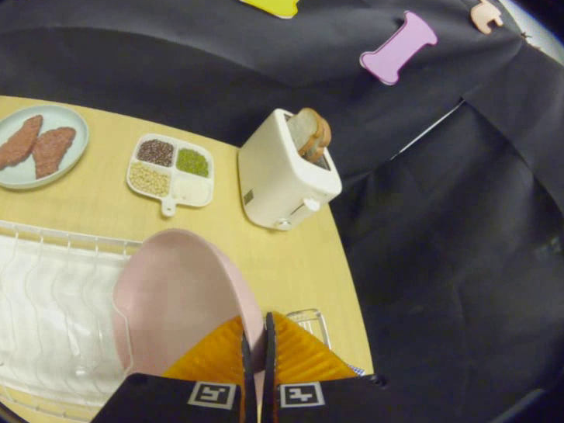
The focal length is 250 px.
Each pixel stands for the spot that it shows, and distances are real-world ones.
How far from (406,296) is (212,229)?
0.68 meters

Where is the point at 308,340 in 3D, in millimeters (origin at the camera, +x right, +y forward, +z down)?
(14, 107, 72)

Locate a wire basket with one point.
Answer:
(313, 320)

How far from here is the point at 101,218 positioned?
0.30m

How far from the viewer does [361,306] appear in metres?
0.84

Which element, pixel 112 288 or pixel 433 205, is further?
pixel 433 205

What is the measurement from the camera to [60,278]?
21.8 cm

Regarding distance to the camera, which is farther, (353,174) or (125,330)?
(353,174)

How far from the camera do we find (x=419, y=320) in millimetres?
653

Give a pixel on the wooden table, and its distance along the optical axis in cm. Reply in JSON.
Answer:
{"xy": [99, 199], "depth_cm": 31.7}

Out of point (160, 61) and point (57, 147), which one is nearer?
point (57, 147)

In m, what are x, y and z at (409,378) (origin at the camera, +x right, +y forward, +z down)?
(0.468, 0.585, 0.658)

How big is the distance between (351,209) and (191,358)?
942mm

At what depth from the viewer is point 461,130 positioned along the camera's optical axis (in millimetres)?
646

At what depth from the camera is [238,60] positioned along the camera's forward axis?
0.43m

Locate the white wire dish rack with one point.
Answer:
(14,305)

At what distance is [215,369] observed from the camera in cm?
8.0

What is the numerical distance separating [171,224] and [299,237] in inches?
11.24

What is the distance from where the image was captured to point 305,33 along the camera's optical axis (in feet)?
1.29

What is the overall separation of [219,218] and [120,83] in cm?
41.3

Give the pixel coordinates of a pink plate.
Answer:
[181, 297]
